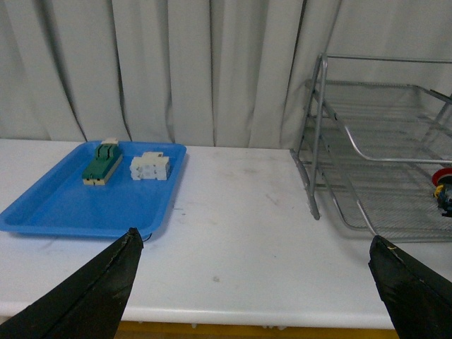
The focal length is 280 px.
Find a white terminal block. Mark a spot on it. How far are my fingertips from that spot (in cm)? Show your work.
Where the fingertips would meet: pixel (250, 233), depth ≈ 10.2 cm
White terminal block: pixel (150, 167), depth ≈ 59.5 cm
Ahead = object depth - fingertip depth = 59.5 - 10.2 = 49.3 cm
Right of the fingertips ≈ -16.9 cm
Down from the fingertips ≈ -3.4 cm
Total distance = √(ahead² + right² + down²) = √(49.3² + (-16.9)² + (-3.4)²) = 52.2 cm
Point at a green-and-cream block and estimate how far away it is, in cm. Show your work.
Pixel: (102, 162)
Edge pixels: (92, 158), (115, 170)
Size in pixels = √((115 - 92)² + (170 - 158)²) = 26 px
Real size ≈ 5.4 cm
Distance from the camera = focal length · real size / size in pixels = 280 · 5.4 / 26 = 58.2 cm
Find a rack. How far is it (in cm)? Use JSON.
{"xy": [316, 141], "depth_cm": 52.5}
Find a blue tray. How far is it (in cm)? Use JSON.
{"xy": [64, 205], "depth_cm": 52.8}
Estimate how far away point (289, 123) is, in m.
0.708
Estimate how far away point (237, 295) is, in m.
0.374
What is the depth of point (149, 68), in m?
0.633
